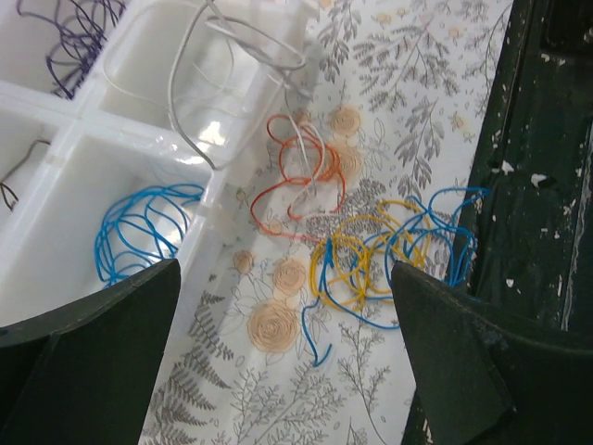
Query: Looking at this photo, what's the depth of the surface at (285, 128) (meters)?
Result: Around 0.329m
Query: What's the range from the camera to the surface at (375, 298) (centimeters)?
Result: Around 27.9cm
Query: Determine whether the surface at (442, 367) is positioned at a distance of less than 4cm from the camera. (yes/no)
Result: No
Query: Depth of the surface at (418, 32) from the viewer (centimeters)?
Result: Around 34.5cm
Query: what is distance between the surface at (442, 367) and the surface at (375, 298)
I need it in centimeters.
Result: Around 17.9cm
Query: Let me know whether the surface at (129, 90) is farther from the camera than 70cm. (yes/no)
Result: No
